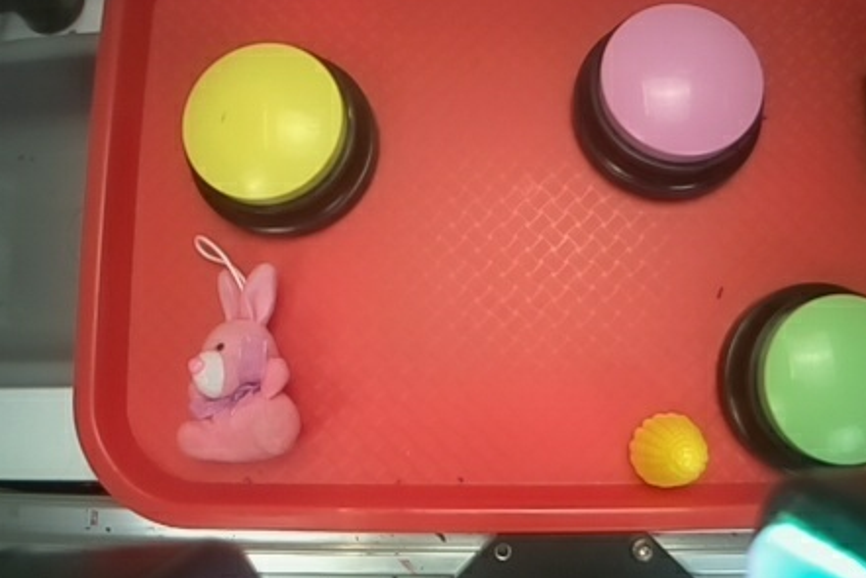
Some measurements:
Query: Tell me the distance from the viewpoint to the yellow button at (265, 112). I need it in mm.
Result: 267 mm.
Query: What gripper opening do I need for the pink button at (678, 73)? I need it in mm.
Result: 70 mm.
Query: From where this photo was taken, how far away is the bunny? I need it in mm.
Result: 268 mm.
Query: Can you estimate how wide the yellow button at (265, 112) actually is? I need it in mm.
Result: 70 mm.
